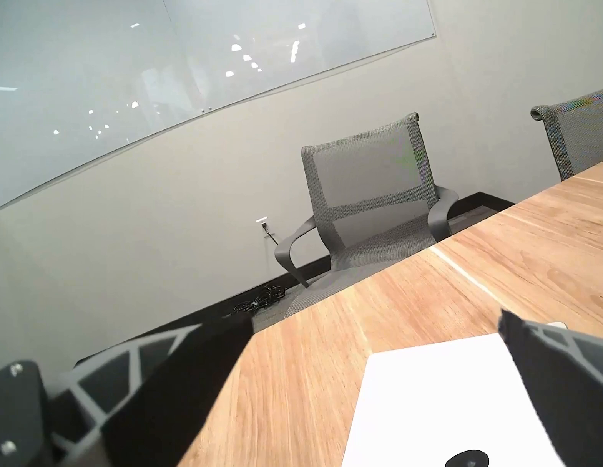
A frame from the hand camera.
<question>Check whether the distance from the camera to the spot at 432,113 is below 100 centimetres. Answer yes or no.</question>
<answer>no</answer>
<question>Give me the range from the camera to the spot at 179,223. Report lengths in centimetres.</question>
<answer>about 237.5 centimetres</answer>
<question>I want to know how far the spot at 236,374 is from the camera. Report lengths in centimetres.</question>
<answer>about 54.7 centimetres</answer>
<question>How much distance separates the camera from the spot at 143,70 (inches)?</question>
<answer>about 84.4 inches</answer>
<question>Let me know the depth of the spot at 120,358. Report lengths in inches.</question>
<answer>about 3.3 inches</answer>
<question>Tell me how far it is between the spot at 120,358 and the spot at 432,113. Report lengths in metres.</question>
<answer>about 2.495 metres</answer>
